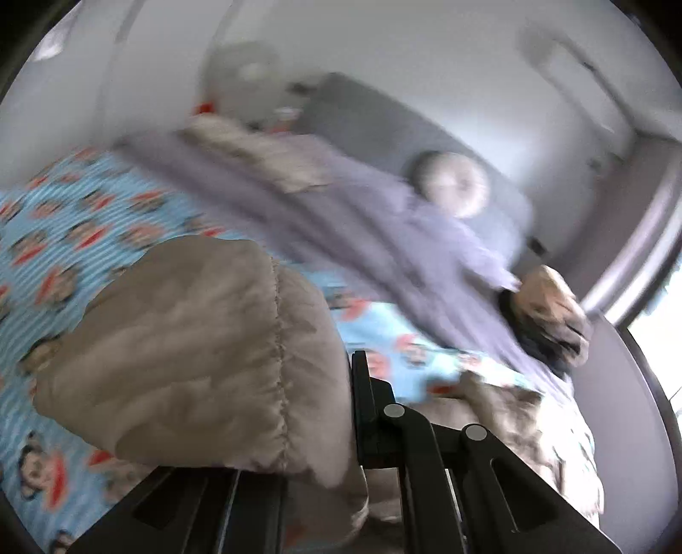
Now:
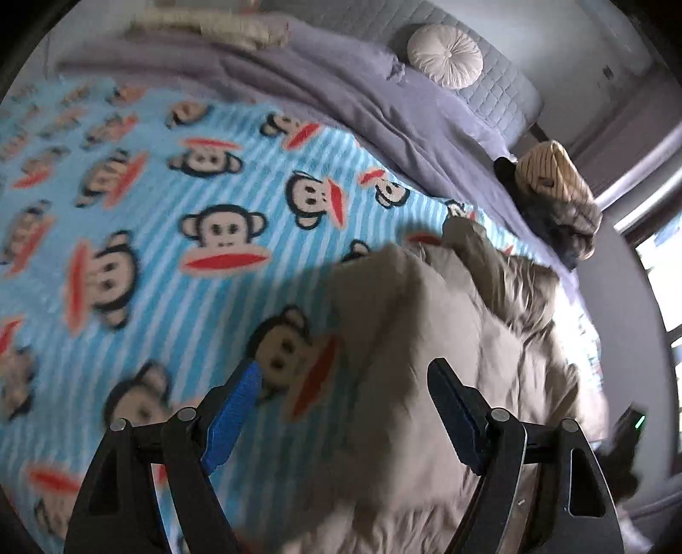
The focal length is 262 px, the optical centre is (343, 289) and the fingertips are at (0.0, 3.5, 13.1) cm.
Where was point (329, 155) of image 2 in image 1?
[375, 327]
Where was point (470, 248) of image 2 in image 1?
[469, 395]
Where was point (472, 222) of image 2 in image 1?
[471, 374]
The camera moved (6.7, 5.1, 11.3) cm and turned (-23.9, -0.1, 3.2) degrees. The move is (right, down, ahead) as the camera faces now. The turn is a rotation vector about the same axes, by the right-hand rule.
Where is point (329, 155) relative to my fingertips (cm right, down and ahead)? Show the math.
Same point in image 1: (375, 327)
Lens distortion: too large to triangulate
Estimated depth ≈ 30.0 cm
Right of the camera ≈ -1.8 cm
Down from the camera ≈ -16.9 cm
Offset = (right, down, depth) - fingertips = (-1.8, -16.9, 30.0) - (0.0, 3.5, 13.1) = (-1.8, -20.4, 16.9) cm
Between the fingers? no
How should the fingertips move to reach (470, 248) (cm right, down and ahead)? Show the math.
Same point in image 1: (469, 395)
Lens distortion: too large to triangulate
Estimated depth ≈ 27.8 cm
Right of the camera ≈ 14.8 cm
Down from the camera ≈ -4.8 cm
Offset = (right, down, depth) - fingertips = (14.8, -4.8, 27.8) - (0.0, 3.5, 13.1) = (14.8, -8.3, 14.7) cm
Between the fingers? no
